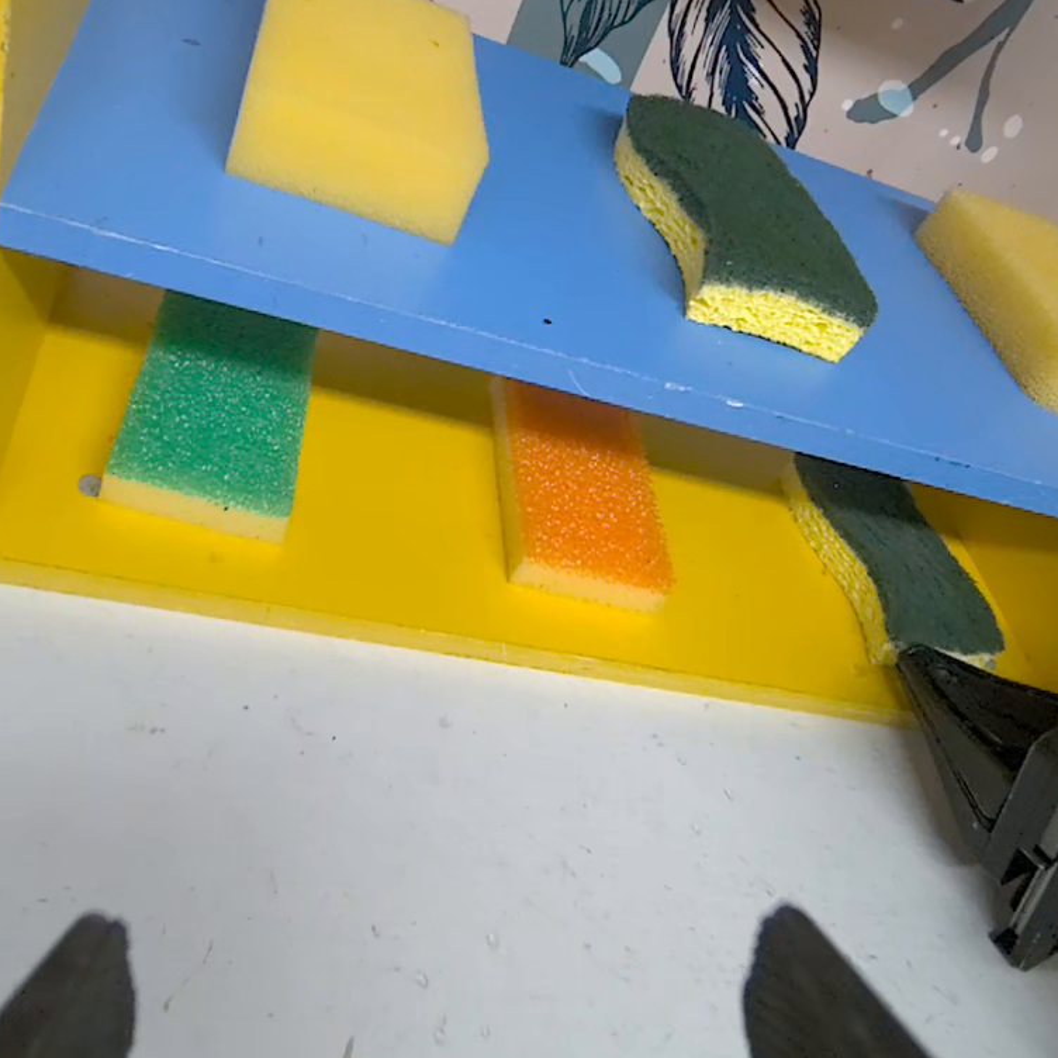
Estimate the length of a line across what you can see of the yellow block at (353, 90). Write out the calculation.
Physical span: about 6.8 cm
Edges: (254, 58), (484, 133)
Span in the image = sqrt((484 - 254)^2 + (133 - 58)^2) = 242 px
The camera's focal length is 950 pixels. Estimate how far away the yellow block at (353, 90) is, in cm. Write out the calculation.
Depth = focal length * physical span / span in the image = 950 * 6.8 / 242 = 26.7 cm
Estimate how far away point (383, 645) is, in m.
0.358
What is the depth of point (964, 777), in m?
0.368
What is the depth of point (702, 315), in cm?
30.8
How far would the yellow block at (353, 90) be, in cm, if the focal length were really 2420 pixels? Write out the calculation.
Depth = focal length * physical span / span in the image = 2420 * 6.8 / 242 = 68.0 cm
